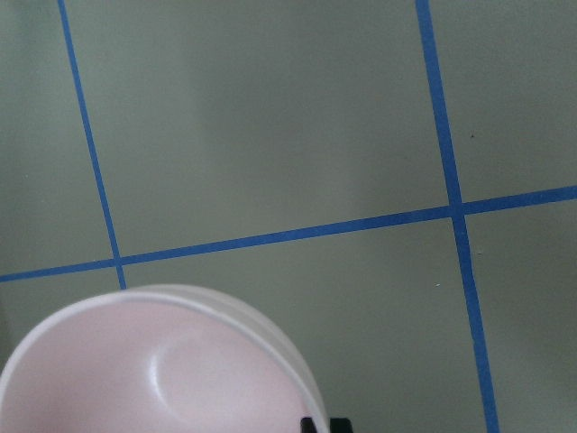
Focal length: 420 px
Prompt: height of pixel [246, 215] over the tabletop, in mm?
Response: 0mm.

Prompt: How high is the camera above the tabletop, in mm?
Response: 371mm.

